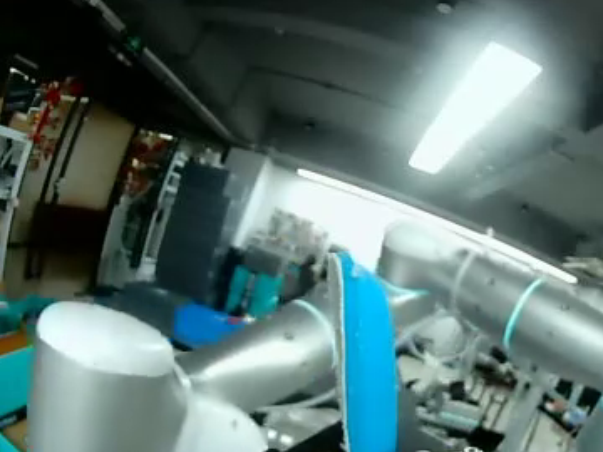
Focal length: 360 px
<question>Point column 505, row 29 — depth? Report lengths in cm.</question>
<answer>177.6cm or so.</answer>
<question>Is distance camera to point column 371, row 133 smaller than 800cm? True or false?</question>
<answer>True</answer>
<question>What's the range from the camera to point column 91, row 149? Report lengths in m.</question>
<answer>Looks like 3.747m.</answer>
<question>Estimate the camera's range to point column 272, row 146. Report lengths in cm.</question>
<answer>Close to 516.4cm.</answer>
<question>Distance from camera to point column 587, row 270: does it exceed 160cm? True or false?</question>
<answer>True</answer>
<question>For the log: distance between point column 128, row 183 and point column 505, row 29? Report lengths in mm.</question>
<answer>Just about 4286mm.</answer>
